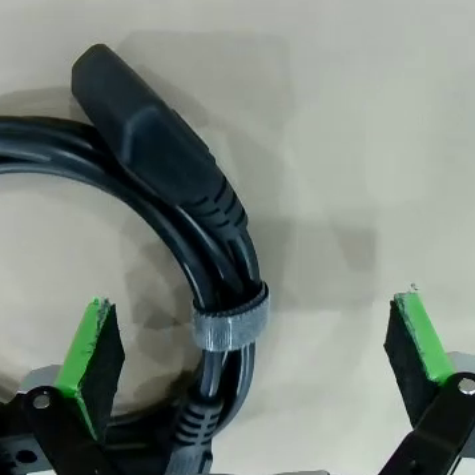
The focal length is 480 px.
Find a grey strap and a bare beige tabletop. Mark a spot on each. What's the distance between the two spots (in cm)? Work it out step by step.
Grey strap: pixel (230, 319), depth ≈ 13.1 cm
Bare beige tabletop: pixel (469, 56), depth ≈ 13.4 cm
Gap across the image ≈ 10.5 cm
Depth gap = 13.4 - 13.1 = 0.3 cm
Straight-line distance = sqrt(gap across the image^2 + depth gap^2) = sqrt(10.5^2 + 0.3^2) = 10.5 cm
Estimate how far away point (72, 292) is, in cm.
15.3
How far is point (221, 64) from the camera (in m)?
0.13
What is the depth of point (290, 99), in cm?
13.5
